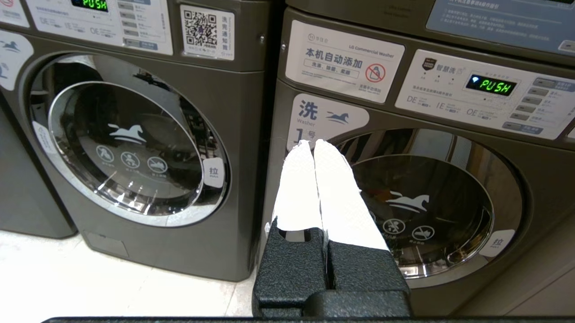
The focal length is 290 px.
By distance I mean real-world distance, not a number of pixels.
The spot at [161, 74] and the spot at [504, 159] are 27 inches apart.
Depth comparison of the spot at [532, 242] and the spot at [53, 276]: the farther is the spot at [53, 276].
The z-distance from the camera to the spot at [504, 159] is 22 inches.
The estimated distance from the spot at [94, 47] to the spot at [22, 50] is 7 inches.
From the viewpoint of this photo, the spot at [22, 50] is 24 inches away.
By my estimate, the spot at [161, 74] is 24 inches from the camera.
A string stretched from the spot at [532, 242] to the spot at [221, 98] would measure 31 inches.
